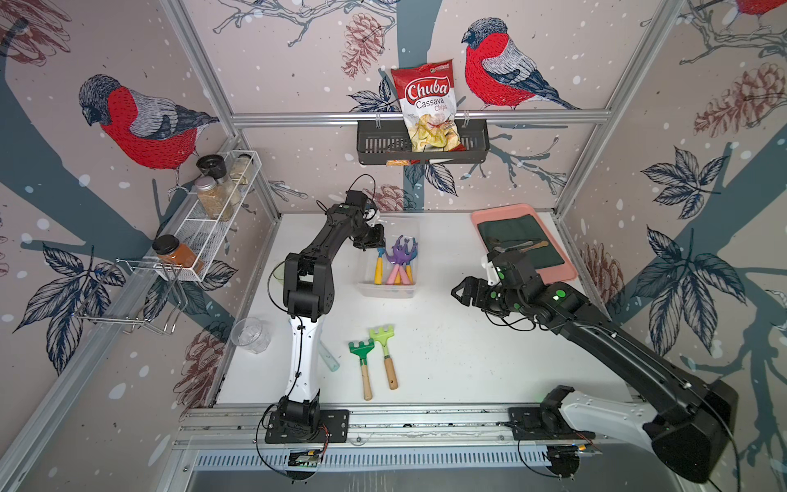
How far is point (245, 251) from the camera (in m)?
1.161
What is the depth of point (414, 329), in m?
0.912
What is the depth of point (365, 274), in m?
1.041
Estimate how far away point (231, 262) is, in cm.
98.6
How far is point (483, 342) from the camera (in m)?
0.891
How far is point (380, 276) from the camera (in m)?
0.957
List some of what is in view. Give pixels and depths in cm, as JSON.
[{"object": "lime green rake wooden handle", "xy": [383, 335], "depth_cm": 90.3}, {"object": "blue fork yellow handle", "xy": [410, 258], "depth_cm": 105.2}, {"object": "white wire shelf", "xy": [217, 200], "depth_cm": 73.5}, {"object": "dark green cloth", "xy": [522, 233], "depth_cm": 115.1}, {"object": "beige spice jar silver lid", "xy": [216, 197], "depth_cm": 73.0}, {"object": "metal spoon on cloth", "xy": [497, 249], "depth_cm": 108.9}]
